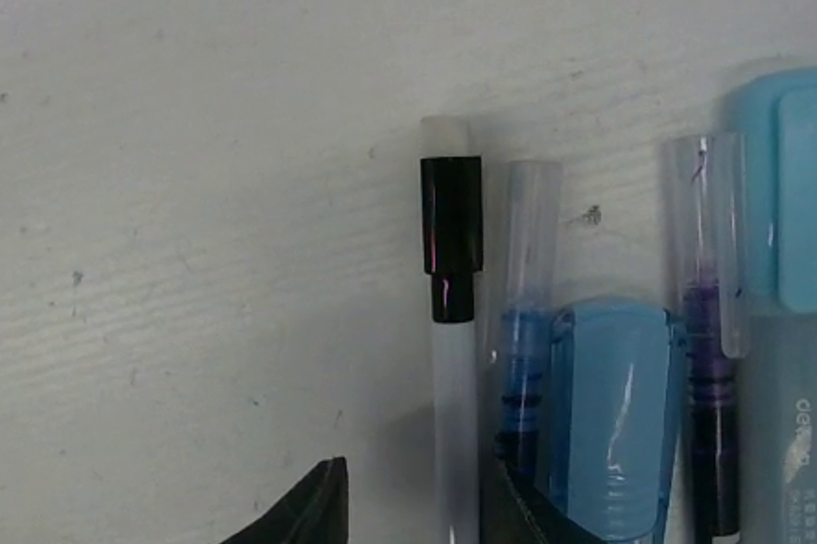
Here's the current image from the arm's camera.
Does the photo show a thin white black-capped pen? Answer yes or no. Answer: yes
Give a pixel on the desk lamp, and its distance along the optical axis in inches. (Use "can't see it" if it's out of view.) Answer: can't see it
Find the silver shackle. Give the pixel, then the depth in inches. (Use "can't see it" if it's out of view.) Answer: can't see it
